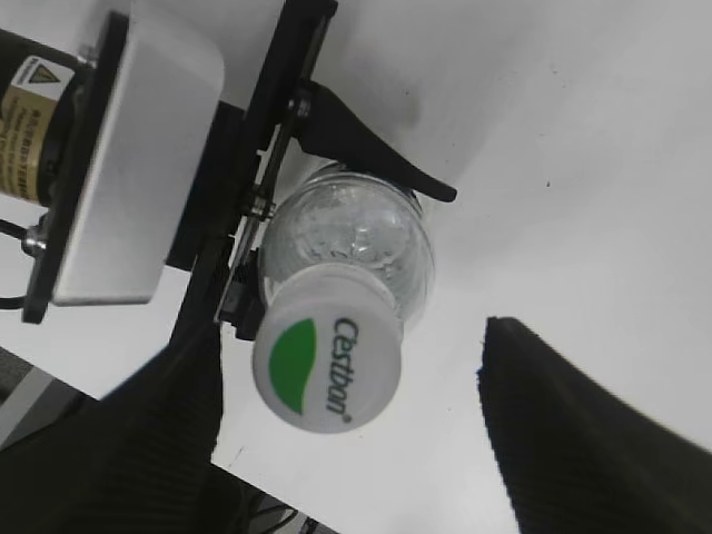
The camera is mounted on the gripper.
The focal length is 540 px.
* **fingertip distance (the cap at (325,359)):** 1.2 centimeters
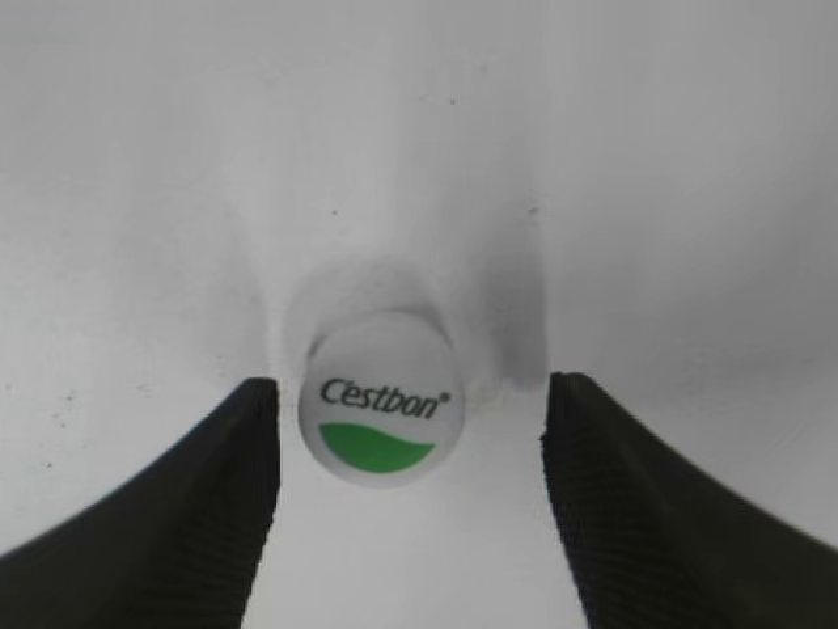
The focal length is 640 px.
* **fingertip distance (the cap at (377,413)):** 1.5 centimeters
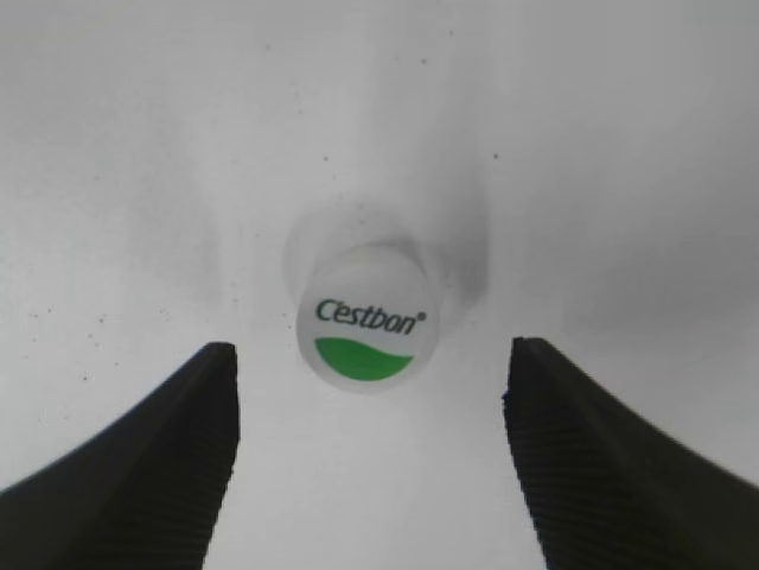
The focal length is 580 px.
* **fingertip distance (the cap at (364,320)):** 1.6 centimeters
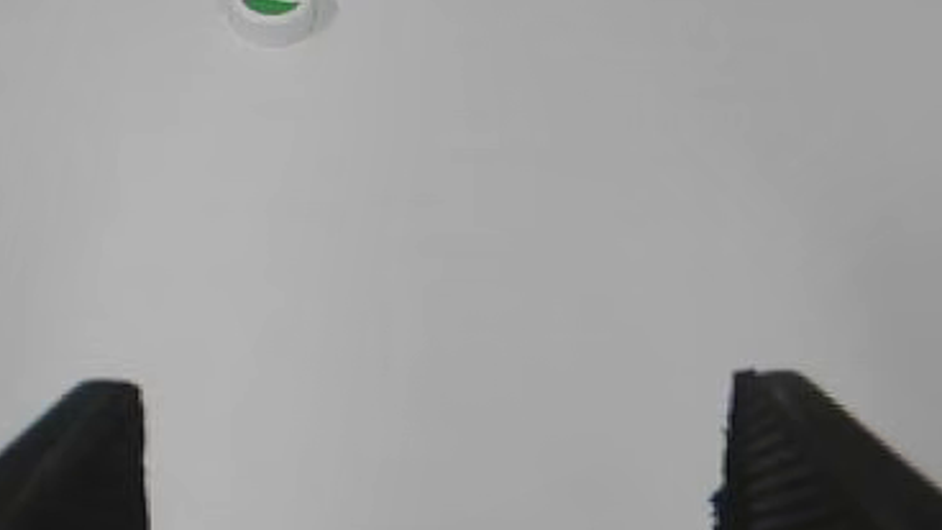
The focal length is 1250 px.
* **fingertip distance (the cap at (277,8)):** 36.5 centimeters
